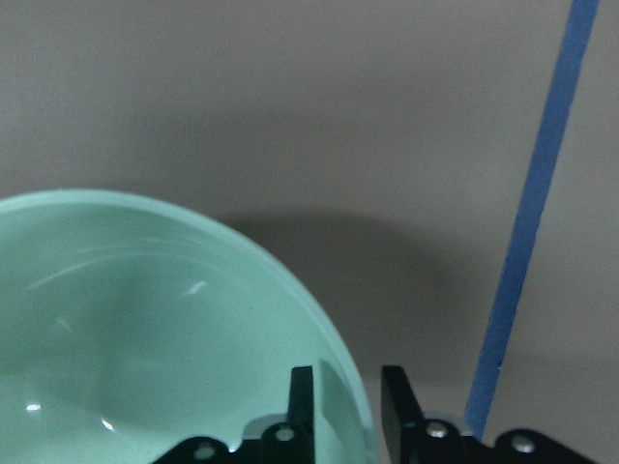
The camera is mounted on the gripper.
Question: Say whether the spot at (425, 50) is located less than 9 centimetres from the camera that shot this.
A: No B: Yes
Answer: A

Question: Say whether the glossy mint-green plastic bowl seen at (146, 338) is located less than 9 centimetres from the camera that shot this.
A: Yes B: No
Answer: B

Question: Say whether the spot at (201, 256) is located less than 30 centimetres from the camera that shot this.
A: No B: Yes
Answer: B

Question: Say whether the spot at (69, 206) is located less than 7 centimetres from the camera that shot this.
A: Yes B: No
Answer: B

